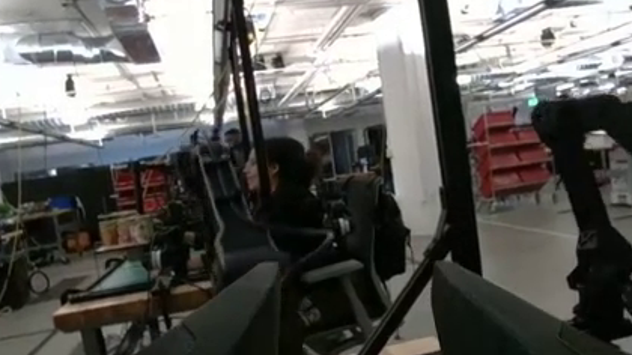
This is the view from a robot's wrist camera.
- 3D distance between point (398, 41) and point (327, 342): 3.98 m.
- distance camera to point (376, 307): 1.86 m.
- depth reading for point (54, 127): 5.99 m.
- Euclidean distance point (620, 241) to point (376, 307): 1.16 m.
